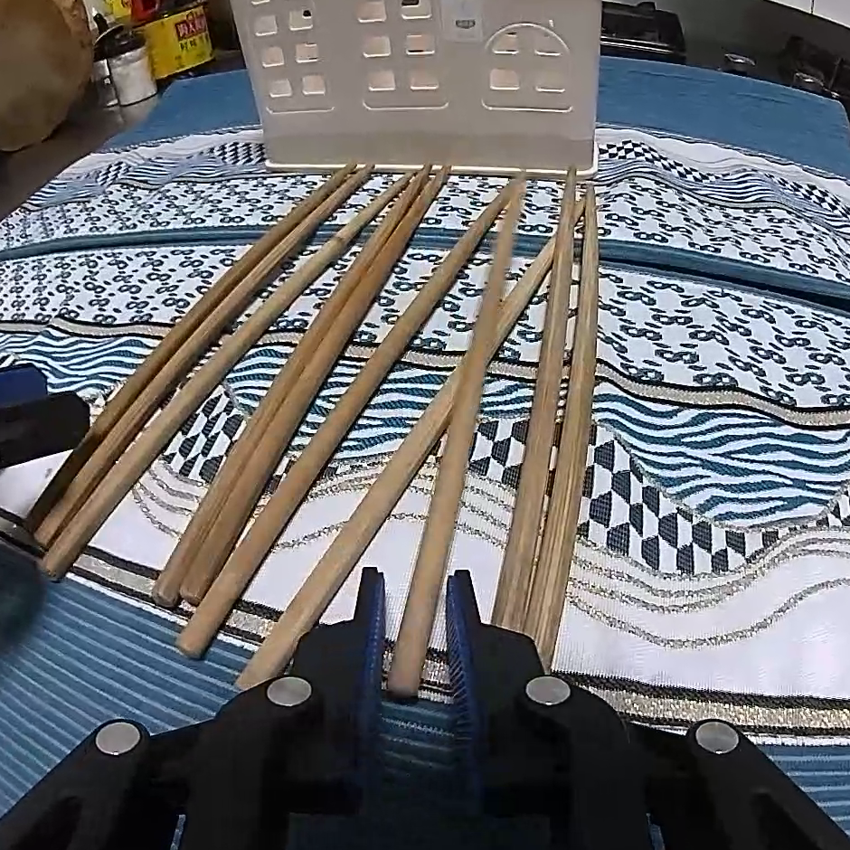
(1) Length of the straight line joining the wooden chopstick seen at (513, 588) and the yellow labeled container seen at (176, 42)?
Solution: roughly 0.881 metres
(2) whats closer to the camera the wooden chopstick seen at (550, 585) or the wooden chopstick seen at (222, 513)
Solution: the wooden chopstick seen at (550, 585)
